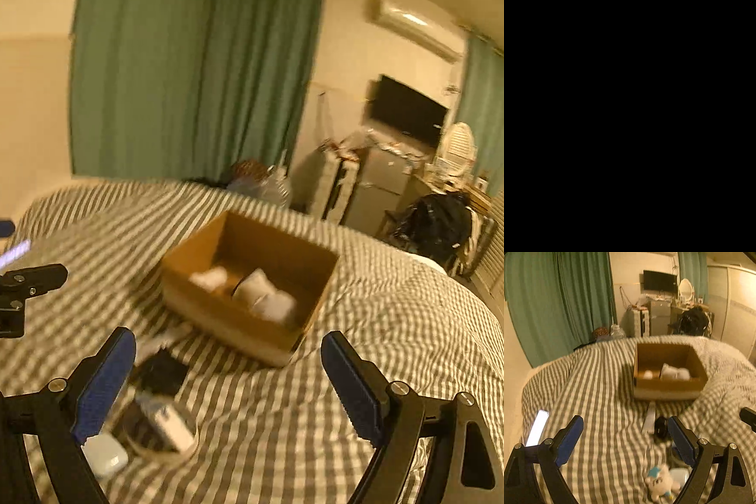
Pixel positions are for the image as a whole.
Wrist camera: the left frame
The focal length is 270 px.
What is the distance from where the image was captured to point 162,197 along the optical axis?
571 millimetres

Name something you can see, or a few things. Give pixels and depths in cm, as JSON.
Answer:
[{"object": "white case", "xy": [104, 456], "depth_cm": 17.7}]

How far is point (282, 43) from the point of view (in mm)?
1813

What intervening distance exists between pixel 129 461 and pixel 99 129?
4.142ft

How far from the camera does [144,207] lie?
506 mm

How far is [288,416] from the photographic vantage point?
0.815 ft

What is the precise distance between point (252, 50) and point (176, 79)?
2.702 feet

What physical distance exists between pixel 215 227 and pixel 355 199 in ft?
5.906

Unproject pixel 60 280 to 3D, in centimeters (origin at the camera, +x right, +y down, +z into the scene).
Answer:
(-13.3, 2.0, 15.0)

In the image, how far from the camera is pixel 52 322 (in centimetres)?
26.7

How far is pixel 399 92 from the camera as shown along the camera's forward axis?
5.664ft

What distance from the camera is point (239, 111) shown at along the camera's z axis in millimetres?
2187

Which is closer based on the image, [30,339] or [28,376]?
[28,376]

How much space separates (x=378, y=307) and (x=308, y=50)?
2272 millimetres

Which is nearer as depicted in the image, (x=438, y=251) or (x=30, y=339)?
(x=30, y=339)

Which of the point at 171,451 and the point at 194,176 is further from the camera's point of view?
the point at 194,176

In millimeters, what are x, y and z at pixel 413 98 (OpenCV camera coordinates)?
(1442, -1337, 1719)

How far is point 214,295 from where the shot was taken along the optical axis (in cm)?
33.0
